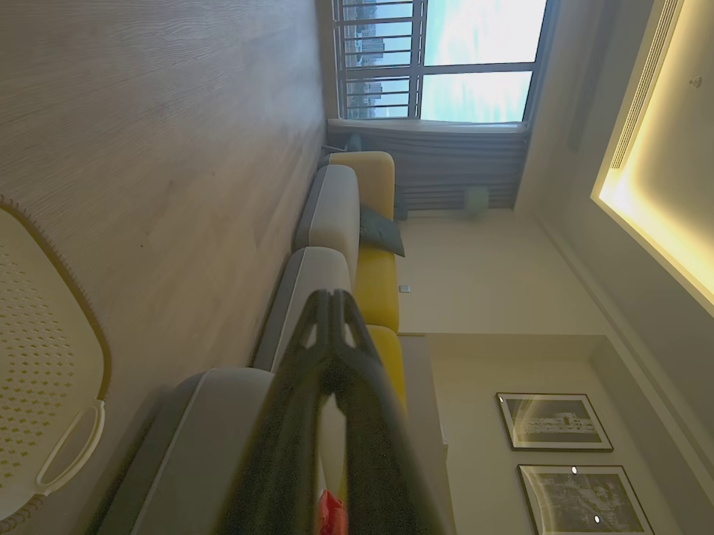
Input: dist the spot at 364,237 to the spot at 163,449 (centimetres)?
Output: Looks like 241.3 centimetres.
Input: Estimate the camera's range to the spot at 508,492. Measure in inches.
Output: It's about 89.2 inches away.
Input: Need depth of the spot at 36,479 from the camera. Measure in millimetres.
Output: It's about 363 millimetres away.
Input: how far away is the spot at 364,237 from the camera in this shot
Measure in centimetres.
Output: The spot at 364,237 sits about 296.5 centimetres away.
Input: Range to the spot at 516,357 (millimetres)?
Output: 2964 millimetres from the camera.
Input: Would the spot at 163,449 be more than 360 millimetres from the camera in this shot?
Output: Yes.
